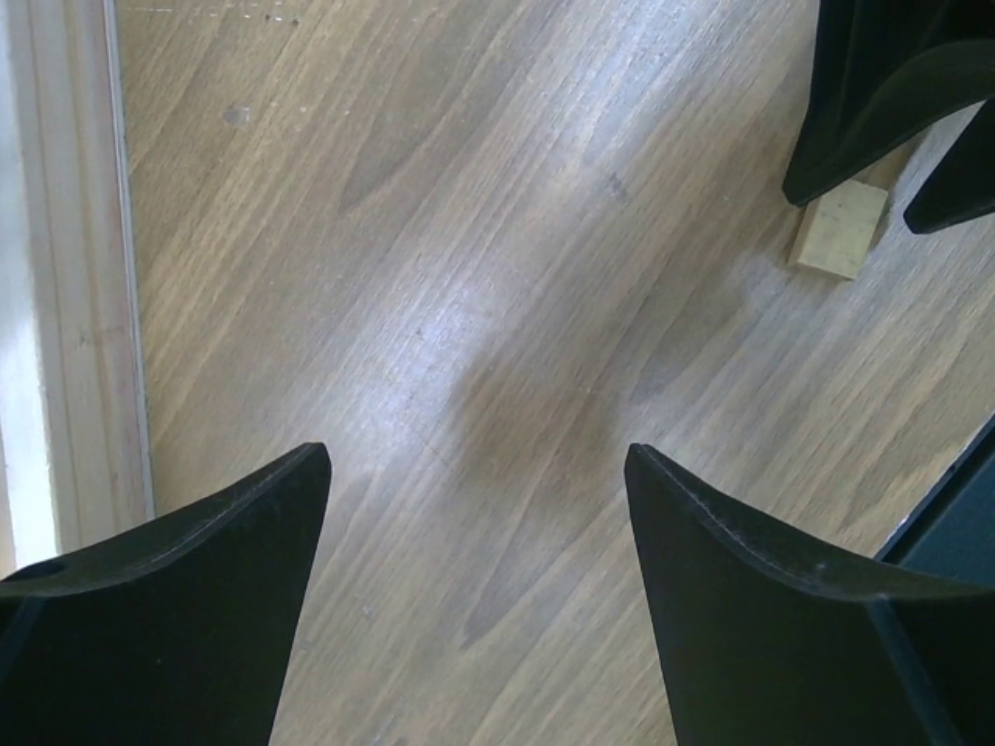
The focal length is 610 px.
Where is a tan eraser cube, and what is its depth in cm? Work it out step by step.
Position in the image: (837, 229)
Edges: (823, 271), (854, 181)
Size in pixels = sqrt((854 - 823)^2 + (271 - 181)^2) = 95 px
Physical size: about 3.2 cm
Distance = focal length * physical size / size in pixels = 610 * 3.2 / 95 = 20.5 cm
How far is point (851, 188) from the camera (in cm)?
21.0
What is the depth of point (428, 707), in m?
0.255
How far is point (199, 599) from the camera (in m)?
0.086
